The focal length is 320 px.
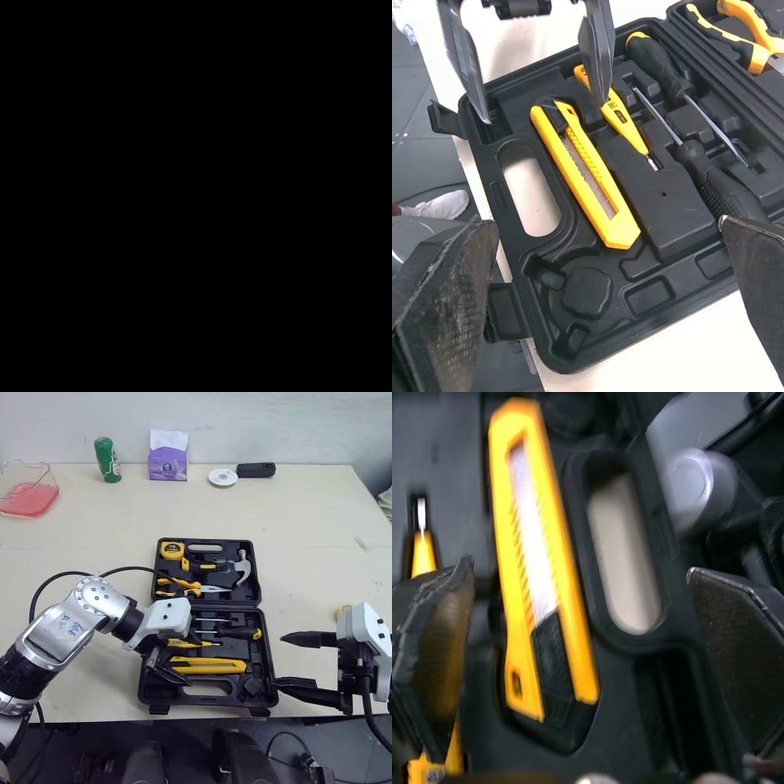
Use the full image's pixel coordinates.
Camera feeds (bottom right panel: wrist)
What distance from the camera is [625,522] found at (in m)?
0.164

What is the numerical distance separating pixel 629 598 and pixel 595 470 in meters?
0.072

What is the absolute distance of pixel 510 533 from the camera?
14.1 cm

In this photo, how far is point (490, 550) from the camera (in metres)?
0.138

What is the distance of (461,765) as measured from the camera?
0.363 ft

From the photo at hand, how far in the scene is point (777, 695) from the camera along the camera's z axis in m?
0.070

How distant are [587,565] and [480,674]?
0.066 meters

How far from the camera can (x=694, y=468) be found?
0.310 m

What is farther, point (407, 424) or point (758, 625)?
point (407, 424)

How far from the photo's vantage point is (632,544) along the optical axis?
161 mm

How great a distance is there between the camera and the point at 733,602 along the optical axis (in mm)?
84

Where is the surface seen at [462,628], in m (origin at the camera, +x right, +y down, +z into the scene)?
(-0.033, 0.011, 0.083)

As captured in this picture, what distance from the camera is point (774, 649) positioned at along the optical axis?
0.231ft

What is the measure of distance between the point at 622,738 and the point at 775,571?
0.219 metres

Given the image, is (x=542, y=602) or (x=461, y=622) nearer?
(x=461, y=622)

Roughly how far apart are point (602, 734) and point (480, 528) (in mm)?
101

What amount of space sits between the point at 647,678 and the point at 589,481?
0.102 metres

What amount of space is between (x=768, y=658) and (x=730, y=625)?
1.5 cm

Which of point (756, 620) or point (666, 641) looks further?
point (666, 641)

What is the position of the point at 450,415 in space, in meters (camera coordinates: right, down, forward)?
(-0.070, -0.088, 0.157)

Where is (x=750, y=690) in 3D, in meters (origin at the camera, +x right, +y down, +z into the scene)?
(0.038, 0.024, 0.078)
